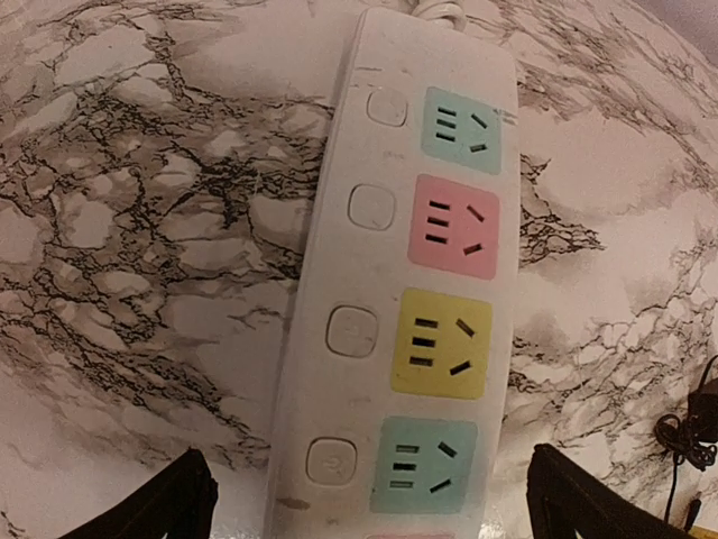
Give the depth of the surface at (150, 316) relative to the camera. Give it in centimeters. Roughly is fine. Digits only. 13
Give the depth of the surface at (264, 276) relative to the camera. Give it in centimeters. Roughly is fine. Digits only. 14
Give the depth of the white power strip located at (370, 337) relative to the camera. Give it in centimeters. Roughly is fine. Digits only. 12
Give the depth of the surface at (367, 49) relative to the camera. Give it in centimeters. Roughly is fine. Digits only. 14
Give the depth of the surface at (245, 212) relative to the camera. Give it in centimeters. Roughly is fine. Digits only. 15
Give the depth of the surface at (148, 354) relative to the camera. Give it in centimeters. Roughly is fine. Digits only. 13
